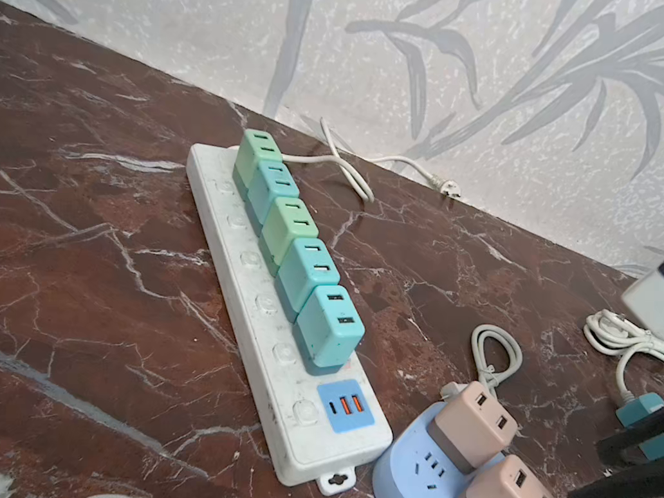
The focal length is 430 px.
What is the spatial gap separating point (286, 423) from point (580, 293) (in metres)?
0.555

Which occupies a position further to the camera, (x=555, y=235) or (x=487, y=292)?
(x=555, y=235)

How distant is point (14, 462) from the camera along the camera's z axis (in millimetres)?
215

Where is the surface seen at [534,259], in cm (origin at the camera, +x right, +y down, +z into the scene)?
(30.7, 1.7, 65.0)

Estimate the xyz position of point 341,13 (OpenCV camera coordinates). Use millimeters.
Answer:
(13, -269, 566)

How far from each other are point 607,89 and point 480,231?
25.6 cm

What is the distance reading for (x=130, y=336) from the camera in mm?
291

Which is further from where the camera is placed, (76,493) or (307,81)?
(307,81)

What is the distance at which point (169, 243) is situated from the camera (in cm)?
36.5

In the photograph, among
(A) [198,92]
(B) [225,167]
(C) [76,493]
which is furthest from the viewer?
(A) [198,92]

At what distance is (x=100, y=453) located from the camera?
9.18 inches

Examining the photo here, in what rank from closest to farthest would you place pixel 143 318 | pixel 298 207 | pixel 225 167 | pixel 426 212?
1. pixel 143 318
2. pixel 298 207
3. pixel 225 167
4. pixel 426 212

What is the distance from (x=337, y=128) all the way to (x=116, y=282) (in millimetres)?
413

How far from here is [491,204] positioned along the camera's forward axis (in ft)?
2.394

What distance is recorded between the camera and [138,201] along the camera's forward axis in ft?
1.265

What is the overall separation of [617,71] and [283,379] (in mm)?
623

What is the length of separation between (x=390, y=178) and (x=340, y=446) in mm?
428

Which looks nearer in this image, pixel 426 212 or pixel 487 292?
pixel 487 292

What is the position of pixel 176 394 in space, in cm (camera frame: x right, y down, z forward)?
(-10.0, 8.9, 27.5)

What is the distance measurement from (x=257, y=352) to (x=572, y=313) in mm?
487

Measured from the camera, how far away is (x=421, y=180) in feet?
2.244

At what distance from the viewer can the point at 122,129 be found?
446 mm

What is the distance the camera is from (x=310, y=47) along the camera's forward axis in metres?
0.586
